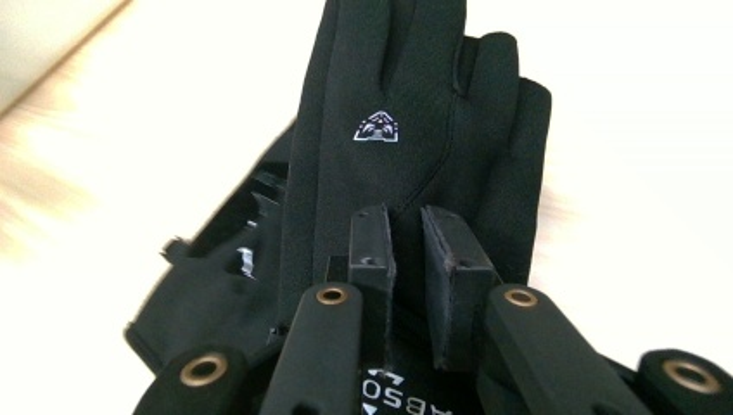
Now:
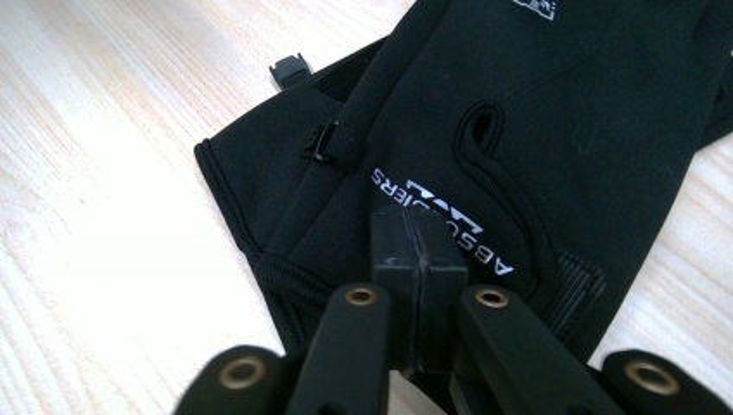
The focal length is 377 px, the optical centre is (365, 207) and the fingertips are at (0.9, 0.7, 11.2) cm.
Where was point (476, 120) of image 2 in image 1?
[272, 229]
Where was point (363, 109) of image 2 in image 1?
[210, 238]
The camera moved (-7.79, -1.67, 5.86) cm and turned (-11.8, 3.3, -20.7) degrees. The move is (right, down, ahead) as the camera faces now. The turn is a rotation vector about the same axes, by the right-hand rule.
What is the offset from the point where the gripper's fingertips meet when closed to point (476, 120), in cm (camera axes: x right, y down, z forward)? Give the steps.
Match in image 1: (272, 229)
Lens distortion: small
With the camera's turn undone = (272, 229) rotated by (11.8, -3.3, 20.7) degrees = (259, 113)
Parallax in x = 259 - 476 = -217 px
Pixels from centre = 259 - 365 = -106 px
Depth = (focal length · move right - pixels from centre · move ahead) / parallax = (377 · (-7.79) - (-106) · 5.86) / (-217) = (-2936.83 - (-621.16)) / (-217) = -2315.67 / (-217) = 10.7 cm
Right of the camera = (x - centre x) · depth / focal length = (476 - 365) · 10.7 / 377 = 3.2 cm
Down from the camera = (y - centre y) · depth / focal length = (120 - 207) · 10.7 / 377 = -2.5 cm
From the fingertips = (right, down, depth) - fingertips = (3.2, -2.5, 10.7) - (0.9, 0.7, 11.2) = (2.3, -3.2, -0.5) cm
Is that point where the fingertips would close? no
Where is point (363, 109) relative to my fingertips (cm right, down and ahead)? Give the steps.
Match in image 1: (210, 238)
Lens distortion: small
With the camera's turn undone = (210, 238) rotated by (11.8, -3.3, 20.7) degrees = (194, 98)
Parallax in x = 194 - 363 = -169 px
Pixels from centre = 194 - 365 = -171 px
Depth = (focal length · move right - pixels from centre · move ahead) / parallax = (377 · (-7.79) - (-171) · 5.86) / (-169) = (-2936.83 - (-1002.06)) / (-169) = -1934.77 / (-169) = 11.4 cm
Right of the camera = (x - centre x) · depth / focal length = (363 - 365) · 11.4 / 377 = -0.1 cm
Down from the camera = (y - centre y) · depth / focal length = (109 - 207) · 11.4 / 377 = -3.0 cm
From the fingertips = (right, down, depth) - fingertips = (-0.1, -3.0, 11.4) - (0.9, 0.7, 11.2) = (-1.0, -3.7, 0.2) cm
Is that point where the fingertips would close? no
